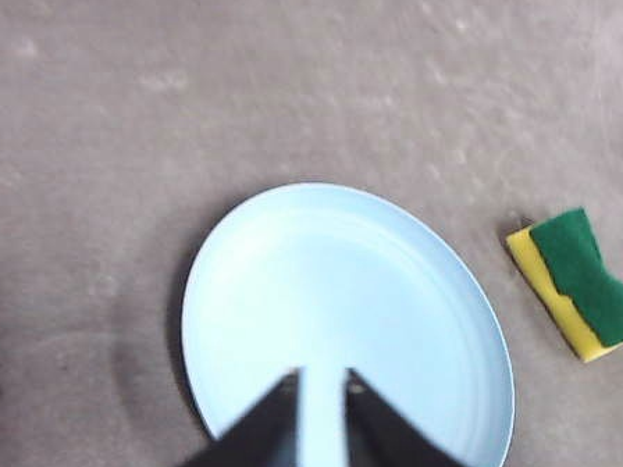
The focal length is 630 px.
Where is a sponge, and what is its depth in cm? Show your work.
Location: (597, 310)
Edges: (541, 222), (622, 343)
Size in pixels = √((622 − 541)² + (343 − 222)²) = 146 px
Real size ≈ 9.8 cm
Depth = focal length × real size ÷ size in pixels = 630 × 9.8 ÷ 146 = 42.3 cm
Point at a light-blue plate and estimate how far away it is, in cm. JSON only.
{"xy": [316, 278], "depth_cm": 37.5}
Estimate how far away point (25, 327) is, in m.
0.29
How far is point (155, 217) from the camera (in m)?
0.35
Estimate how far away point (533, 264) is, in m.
0.45
